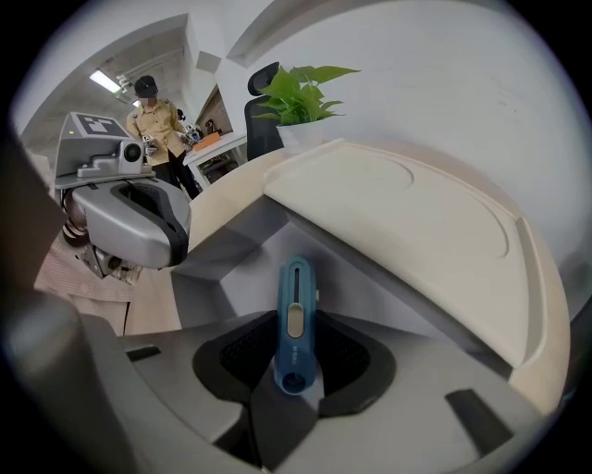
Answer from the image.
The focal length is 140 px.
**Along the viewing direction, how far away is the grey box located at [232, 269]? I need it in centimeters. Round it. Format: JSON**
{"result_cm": 16}

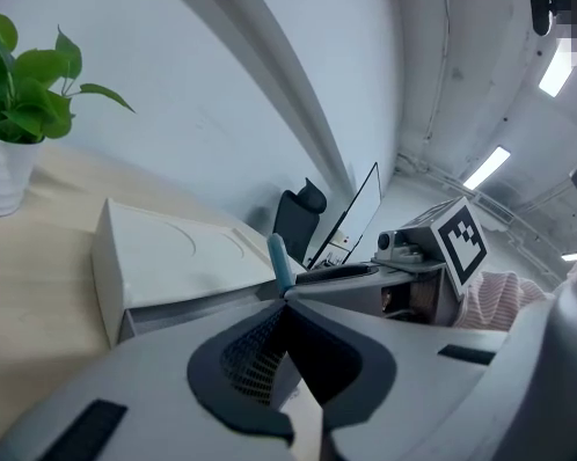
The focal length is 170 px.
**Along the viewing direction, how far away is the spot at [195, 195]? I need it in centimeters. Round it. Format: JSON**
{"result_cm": 75}

